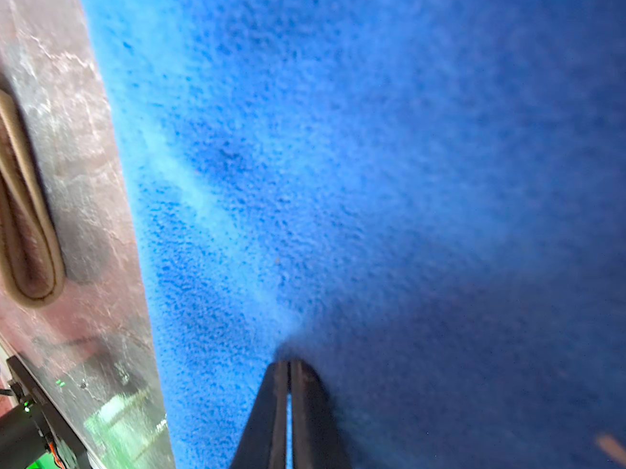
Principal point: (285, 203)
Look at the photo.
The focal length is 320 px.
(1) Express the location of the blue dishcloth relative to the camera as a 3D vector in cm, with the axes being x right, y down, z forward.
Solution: [2.6, -1.3, 5.7]
